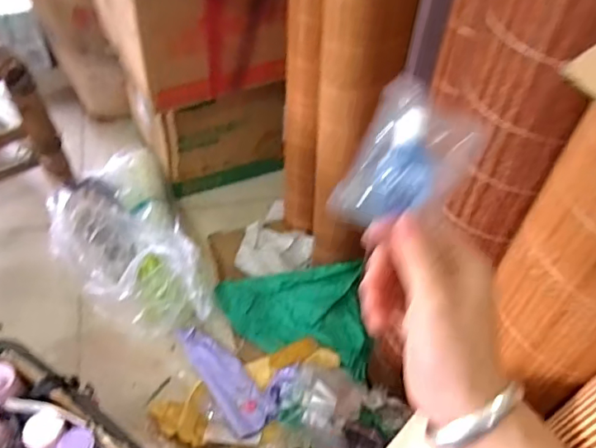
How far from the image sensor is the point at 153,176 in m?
1.124

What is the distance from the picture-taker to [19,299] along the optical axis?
107.1 cm

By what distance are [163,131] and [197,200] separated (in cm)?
21.5

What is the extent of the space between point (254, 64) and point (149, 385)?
0.589 m

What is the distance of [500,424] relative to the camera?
0.283 metres

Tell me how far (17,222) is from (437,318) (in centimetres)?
111.7

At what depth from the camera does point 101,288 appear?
90.5 centimetres

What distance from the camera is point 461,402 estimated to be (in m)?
0.284

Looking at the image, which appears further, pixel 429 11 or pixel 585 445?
pixel 429 11

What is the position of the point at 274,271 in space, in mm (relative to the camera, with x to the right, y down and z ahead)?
(-47, 94, 1086)

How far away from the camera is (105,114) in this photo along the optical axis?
133.0 centimetres

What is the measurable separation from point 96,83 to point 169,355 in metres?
0.680

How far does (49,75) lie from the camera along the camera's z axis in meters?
1.433

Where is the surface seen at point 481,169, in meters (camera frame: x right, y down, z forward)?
(0.181, -0.054, 0.540)

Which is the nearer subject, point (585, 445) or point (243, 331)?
point (585, 445)

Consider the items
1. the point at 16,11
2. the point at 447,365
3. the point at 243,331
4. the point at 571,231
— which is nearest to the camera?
the point at 447,365

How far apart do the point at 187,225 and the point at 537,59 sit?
33.44 inches

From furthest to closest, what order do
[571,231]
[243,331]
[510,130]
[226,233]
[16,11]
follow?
[16,11]
[226,233]
[243,331]
[510,130]
[571,231]

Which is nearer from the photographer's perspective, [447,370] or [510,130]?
[447,370]

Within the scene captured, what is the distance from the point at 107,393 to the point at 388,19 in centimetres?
74.3

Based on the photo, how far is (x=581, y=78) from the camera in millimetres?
339

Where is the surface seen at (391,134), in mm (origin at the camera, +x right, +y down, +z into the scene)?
(54, -52, 317)

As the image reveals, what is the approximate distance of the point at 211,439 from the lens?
873mm
